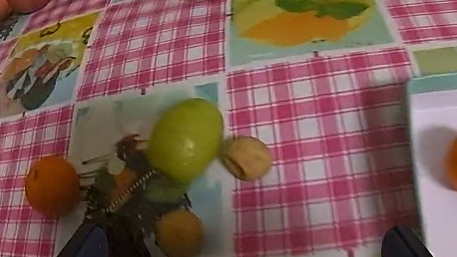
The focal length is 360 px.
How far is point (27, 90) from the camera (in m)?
0.281
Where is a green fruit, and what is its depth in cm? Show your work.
Position in the image: (186, 137)
Endpoints: (160, 171), (213, 104)
Span in the image = √((213 − 160)² + (171 − 104)²) = 85 px
Physical span ≈ 4.7 cm
Depth = focal length × physical span ÷ span in the image = 360 × 4.7 ÷ 85 = 19.9 cm
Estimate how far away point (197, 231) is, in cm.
17.7
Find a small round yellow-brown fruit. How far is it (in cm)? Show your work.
Position in the image: (180, 232)
Endpoints: (155, 234), (203, 234)
Span in the image = 203 − 155 = 48 px
Physical span ≈ 2.4 cm
Depth = focal length × physical span ÷ span in the image = 360 × 2.4 ÷ 48 = 18.0 cm
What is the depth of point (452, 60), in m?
0.202
